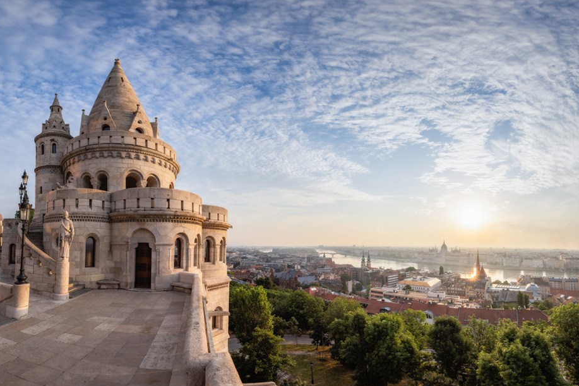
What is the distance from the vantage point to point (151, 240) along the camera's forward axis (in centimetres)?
1907

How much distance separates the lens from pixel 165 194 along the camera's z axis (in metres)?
19.2

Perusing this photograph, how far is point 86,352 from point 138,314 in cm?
391

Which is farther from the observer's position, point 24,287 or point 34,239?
point 34,239

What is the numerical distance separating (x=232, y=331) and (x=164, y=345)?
45125 millimetres

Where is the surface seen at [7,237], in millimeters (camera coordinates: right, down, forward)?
(-18859, 2955, 23213)

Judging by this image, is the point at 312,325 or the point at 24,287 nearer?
the point at 24,287

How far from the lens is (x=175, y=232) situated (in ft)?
63.3

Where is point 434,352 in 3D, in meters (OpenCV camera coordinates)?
(15.03, 16.63, 36.61)

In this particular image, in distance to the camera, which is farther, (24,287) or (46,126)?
(46,126)

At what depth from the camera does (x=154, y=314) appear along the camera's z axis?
12.6 m

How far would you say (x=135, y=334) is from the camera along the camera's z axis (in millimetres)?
10151

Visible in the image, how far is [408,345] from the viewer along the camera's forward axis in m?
30.1

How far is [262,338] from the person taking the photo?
28604 mm

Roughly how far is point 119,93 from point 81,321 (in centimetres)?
1950

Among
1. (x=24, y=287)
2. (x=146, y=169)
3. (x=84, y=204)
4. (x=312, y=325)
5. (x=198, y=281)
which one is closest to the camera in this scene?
(x=24, y=287)

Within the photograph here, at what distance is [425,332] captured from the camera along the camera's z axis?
4190 centimetres

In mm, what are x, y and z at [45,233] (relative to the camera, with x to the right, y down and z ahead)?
(-14421, 2392, 20566)

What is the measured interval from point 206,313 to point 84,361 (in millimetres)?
4267

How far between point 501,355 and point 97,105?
3456 centimetres

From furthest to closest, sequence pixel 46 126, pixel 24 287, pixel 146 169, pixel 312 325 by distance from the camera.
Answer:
pixel 312 325 > pixel 46 126 > pixel 146 169 > pixel 24 287

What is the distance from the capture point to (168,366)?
785cm

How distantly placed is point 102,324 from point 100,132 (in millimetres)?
15282
